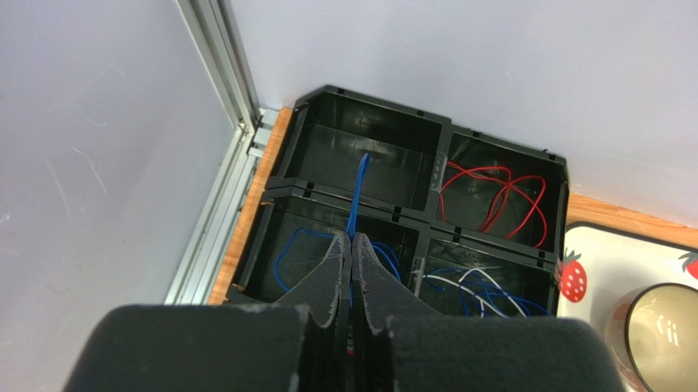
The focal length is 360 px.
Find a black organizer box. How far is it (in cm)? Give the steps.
Pixel: (347, 124)
Opposite edges: (286, 134), (443, 167)
Apparent size = √((443 − 286)² + (167 − 134)²) = 160 px
Real size ≈ 18.1 cm
Depth = focal length × real size / apparent size = 360 × 18.1 / 160 = 40.7 cm
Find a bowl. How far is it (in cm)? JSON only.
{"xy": [650, 328], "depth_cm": 40.9}
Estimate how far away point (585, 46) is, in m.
0.259
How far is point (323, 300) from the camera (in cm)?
8.0
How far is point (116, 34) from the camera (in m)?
0.231
